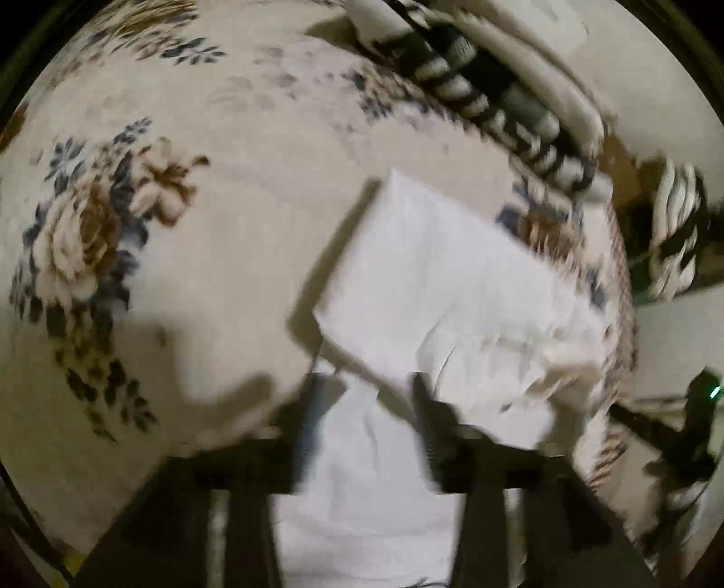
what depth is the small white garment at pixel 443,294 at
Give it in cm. 20.8 cm
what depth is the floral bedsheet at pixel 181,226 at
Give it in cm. 14.6 cm
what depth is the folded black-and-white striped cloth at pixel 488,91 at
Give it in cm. 24.1 cm
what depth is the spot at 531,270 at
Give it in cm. 24.9 cm
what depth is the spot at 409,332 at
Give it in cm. 19.2 cm
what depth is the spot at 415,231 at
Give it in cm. 20.4 cm
